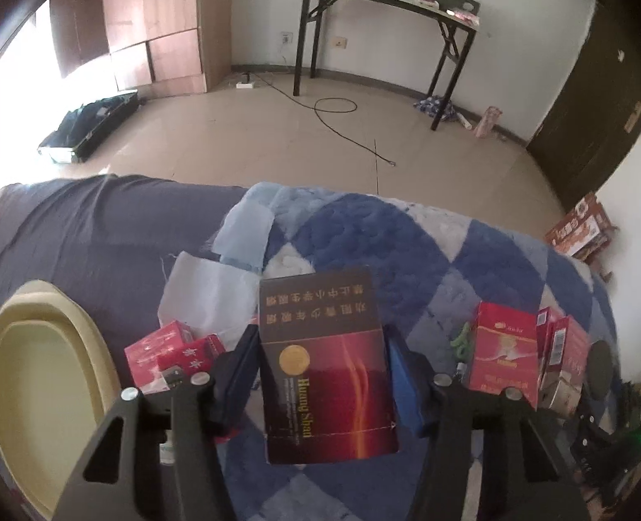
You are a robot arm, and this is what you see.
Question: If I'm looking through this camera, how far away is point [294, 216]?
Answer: Roughly 21.5cm.

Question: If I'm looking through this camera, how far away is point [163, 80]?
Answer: Roughly 109.8cm.

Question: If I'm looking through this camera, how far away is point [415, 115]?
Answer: Roughly 134.0cm.

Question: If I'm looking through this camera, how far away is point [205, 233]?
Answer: Roughly 20.8cm.

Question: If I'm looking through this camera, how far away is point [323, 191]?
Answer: Roughly 24.5cm.

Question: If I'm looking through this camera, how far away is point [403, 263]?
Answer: Roughly 20.8cm.

